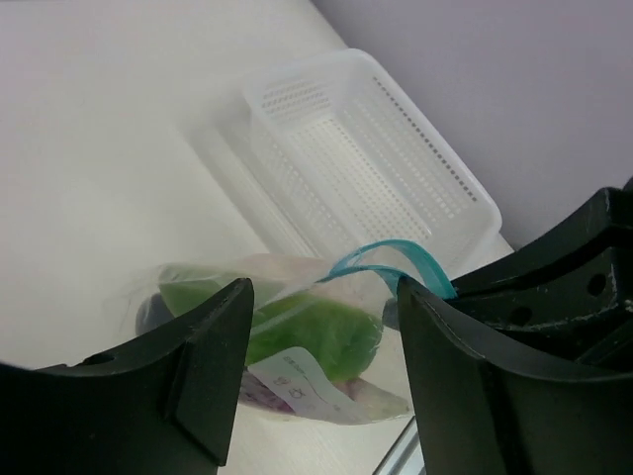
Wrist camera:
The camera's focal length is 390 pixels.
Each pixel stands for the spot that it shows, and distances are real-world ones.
**Question:** Measure the straight-line distance from point (x=113, y=43) to point (x=593, y=190). No need to be exact. Reply in plain English.
**Answer:** The actual distance between point (x=113, y=43) and point (x=593, y=190) is close to 0.76 m.

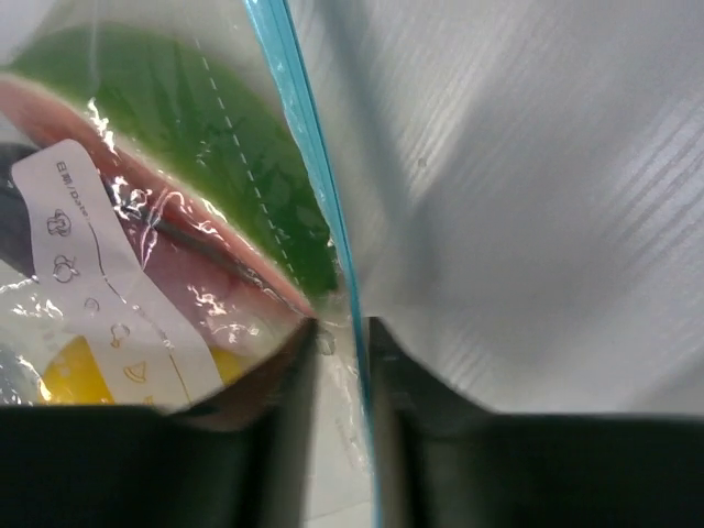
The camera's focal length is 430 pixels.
**Question:** Measure the straight-line distance from point (x=354, y=142) to point (x=680, y=334). No need to be exact. Reply in plain English.
**Answer:** The actual distance between point (x=354, y=142) and point (x=680, y=334) is close to 0.11 m.

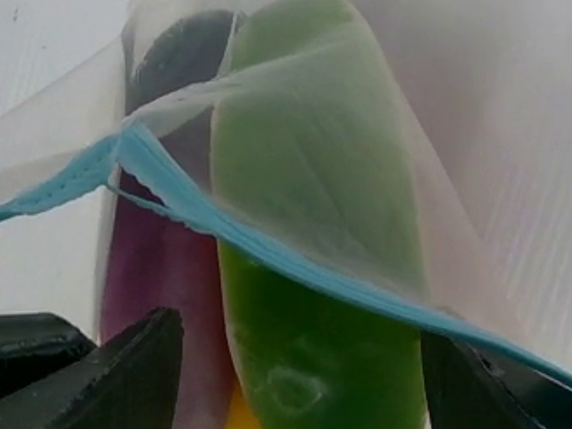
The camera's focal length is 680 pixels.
**Question:** Measure the straight-line distance from point (x=404, y=396) to point (x=334, y=207). No need to be exact. Reply in plain English.
**Answer:** The actual distance between point (x=404, y=396) and point (x=334, y=207) is close to 0.04 m.

